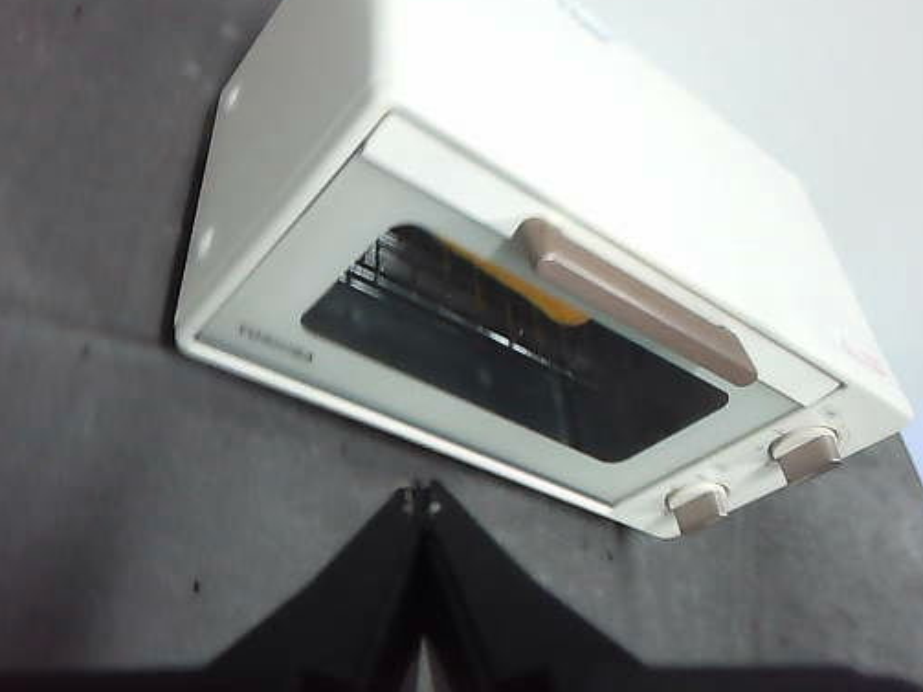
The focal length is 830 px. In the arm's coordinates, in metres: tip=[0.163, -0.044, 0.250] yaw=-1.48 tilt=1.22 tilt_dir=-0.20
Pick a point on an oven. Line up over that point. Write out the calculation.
Oven: at (555, 120)
Spot straight below the gripper: below the picture
Gap right in the picture ≈ 0.099 m
Gap up in the picture ≈ 0.255 m
Picture right, in the arm's axes = (cos(yaw), sin(yaw)) = (cos(-1.48), sin(-1.48)) = (0.091, -0.996)
Picture up, in the arm's axes = (-sin(yaw), cos(yaw)) = (0.996, 0.091)
Move = gap right · picture right + gap up · picture up = 0.099 · (0.091, -0.996) + 0.255 · (0.996, 0.091) = (0.263, -0.075) m
Goal = tip + move = (0.163, -0.044) + (0.263, -0.075) = (0.426, -0.119) m
Length of the move = √(0.263² + (-0.075)²) = 0.273 m
Lined up already (within 0.02 m)? 0.273 ≥ 0.02, so no
